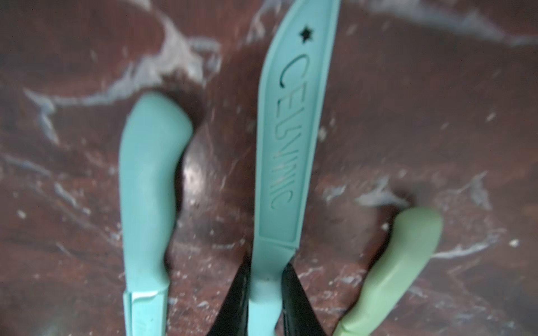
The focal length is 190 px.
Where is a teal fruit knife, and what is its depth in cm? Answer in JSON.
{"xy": [298, 60], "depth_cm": 5.7}
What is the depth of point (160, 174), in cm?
6.5
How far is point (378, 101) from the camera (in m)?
0.066
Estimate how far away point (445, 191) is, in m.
0.083
